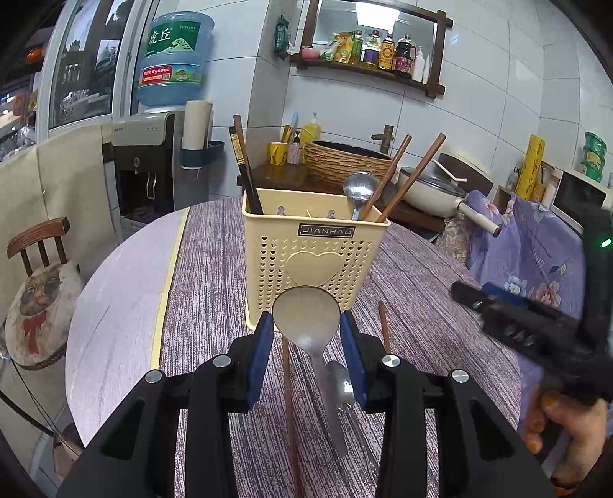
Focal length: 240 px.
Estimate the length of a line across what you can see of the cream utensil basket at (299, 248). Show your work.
Actual span ≈ 13.0 cm
Edges: (245, 259), (374, 255)
Span in the image = √((374 − 245)² + (259 − 255)²) = 129 px
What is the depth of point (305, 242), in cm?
21.2
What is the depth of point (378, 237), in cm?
22.4
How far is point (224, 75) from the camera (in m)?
0.661
